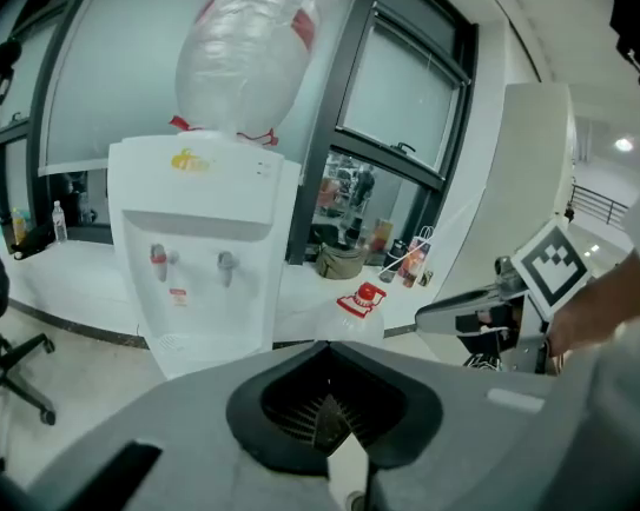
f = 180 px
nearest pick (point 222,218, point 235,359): Point 222,218
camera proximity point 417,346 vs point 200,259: Point 200,259
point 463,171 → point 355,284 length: 41.4in
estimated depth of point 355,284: 36.3in
